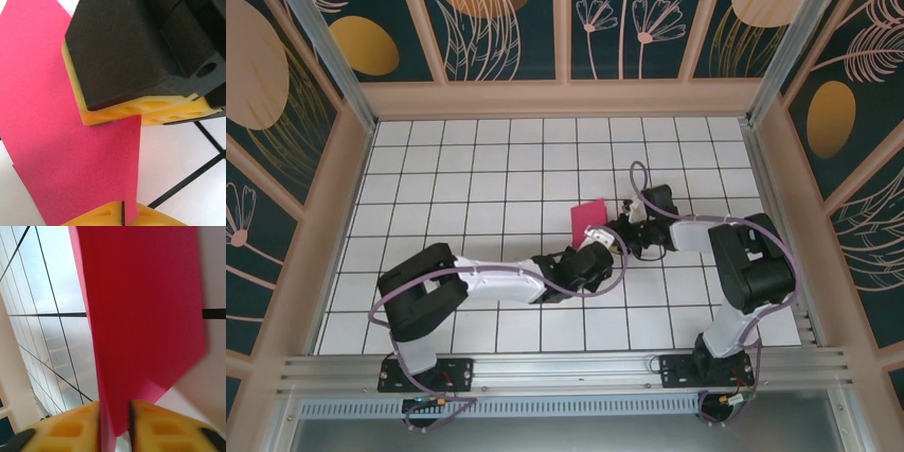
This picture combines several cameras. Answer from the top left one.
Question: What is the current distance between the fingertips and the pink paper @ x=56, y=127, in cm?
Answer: 8.7

